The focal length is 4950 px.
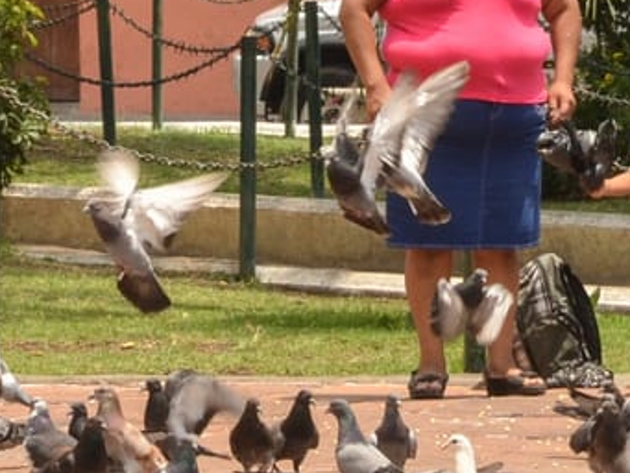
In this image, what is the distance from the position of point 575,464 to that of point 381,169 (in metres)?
1.12

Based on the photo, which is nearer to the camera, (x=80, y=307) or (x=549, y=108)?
(x=549, y=108)

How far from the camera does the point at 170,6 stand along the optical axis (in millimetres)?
40979

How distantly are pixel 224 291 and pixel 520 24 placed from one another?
8.58 metres

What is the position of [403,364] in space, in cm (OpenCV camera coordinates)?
(34, 49, 1891)

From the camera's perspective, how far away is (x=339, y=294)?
79.7 ft

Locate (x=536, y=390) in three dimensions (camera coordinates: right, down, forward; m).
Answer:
(0.74, 0.51, 16.43)

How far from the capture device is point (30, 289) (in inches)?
928

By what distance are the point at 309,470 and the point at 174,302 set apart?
8692mm

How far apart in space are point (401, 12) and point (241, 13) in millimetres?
24951

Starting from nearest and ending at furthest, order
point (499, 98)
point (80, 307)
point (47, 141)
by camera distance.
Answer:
point (499, 98) < point (80, 307) < point (47, 141)

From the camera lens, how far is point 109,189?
1510cm

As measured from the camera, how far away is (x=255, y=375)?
18.1 metres

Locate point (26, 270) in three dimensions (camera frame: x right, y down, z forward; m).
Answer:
(-1.45, 0.17, 25.05)

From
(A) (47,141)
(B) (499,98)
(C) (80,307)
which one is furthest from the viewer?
(A) (47,141)

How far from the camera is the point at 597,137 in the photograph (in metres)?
17.0

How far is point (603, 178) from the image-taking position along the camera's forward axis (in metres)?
16.5

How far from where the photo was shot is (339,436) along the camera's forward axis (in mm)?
13629

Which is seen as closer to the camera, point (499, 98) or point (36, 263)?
point (499, 98)

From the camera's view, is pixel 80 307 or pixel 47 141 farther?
pixel 47 141

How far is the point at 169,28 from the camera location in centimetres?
4075

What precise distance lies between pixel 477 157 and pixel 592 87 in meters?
11.1

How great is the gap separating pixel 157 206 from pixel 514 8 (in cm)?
143
